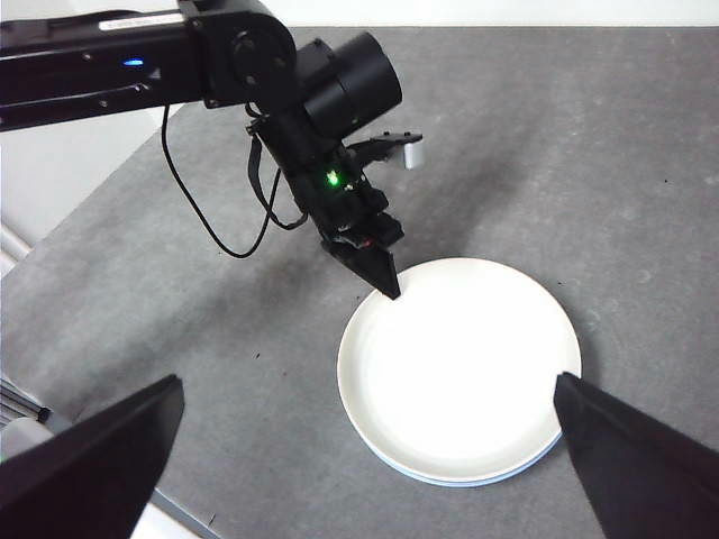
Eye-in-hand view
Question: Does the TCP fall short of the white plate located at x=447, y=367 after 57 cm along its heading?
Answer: no

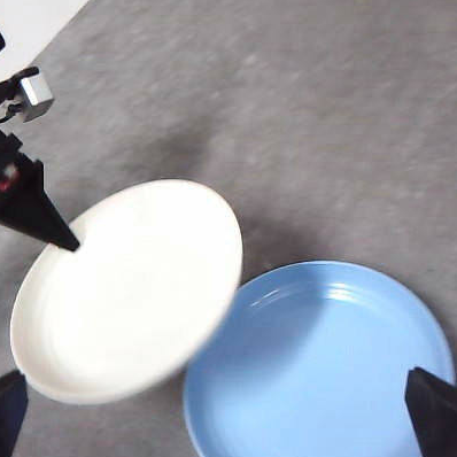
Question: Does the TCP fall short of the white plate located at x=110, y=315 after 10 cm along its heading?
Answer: yes

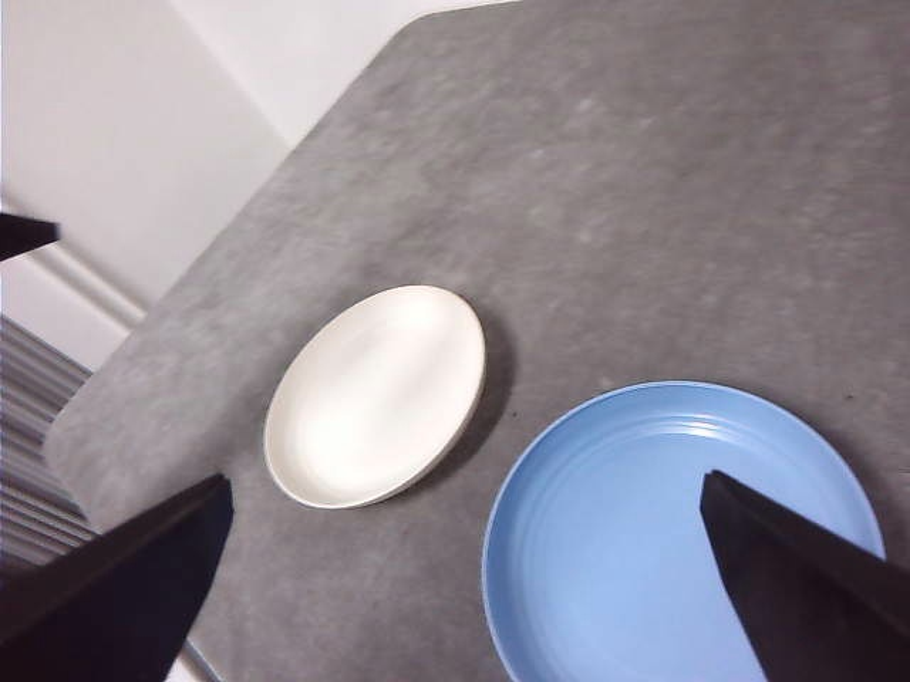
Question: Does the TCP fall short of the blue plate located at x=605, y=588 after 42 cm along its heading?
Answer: no

